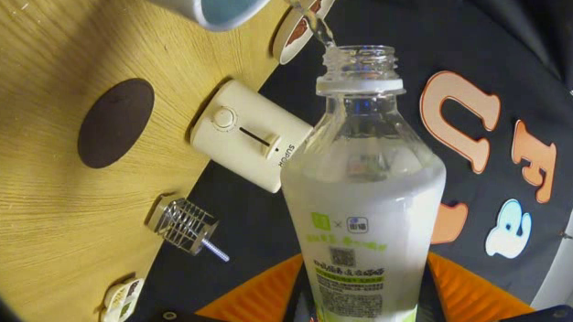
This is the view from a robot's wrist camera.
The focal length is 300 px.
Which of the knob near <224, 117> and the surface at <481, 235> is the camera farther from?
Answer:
The surface at <481, 235>
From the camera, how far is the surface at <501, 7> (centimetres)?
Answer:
Around 67.0 centimeters
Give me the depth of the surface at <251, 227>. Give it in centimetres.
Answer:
Around 64.5 centimeters
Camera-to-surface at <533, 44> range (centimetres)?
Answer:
Around 71.3 centimeters
